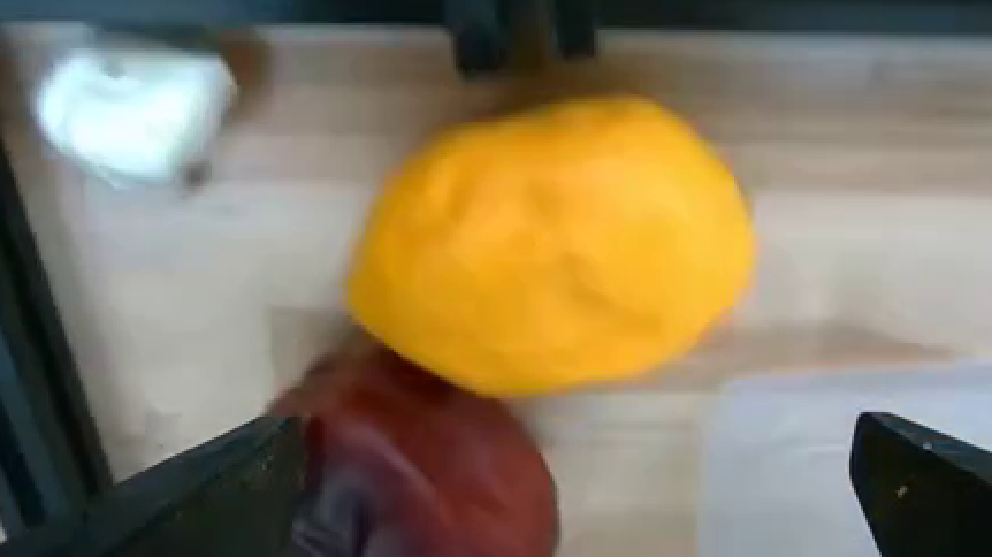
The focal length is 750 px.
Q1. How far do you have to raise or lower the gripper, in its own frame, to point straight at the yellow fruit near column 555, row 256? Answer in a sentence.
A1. In gripper coordinates, the vertical correction needed to align with the yellow fruit near column 555, row 256 is 2.4 centimetres up.

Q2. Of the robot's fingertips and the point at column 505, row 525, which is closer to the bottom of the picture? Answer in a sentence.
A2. The point at column 505, row 525 is nearer the bottom of the picture than the robot's fingertips.

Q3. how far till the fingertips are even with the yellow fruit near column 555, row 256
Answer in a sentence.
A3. The yellow fruit near column 555, row 256 lies ahead of the gripper tips, along the gripper axis, by 2.0 centimetres.

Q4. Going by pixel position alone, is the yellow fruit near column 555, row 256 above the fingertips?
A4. Yes.

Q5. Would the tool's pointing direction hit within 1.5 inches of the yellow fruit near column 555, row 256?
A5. yes

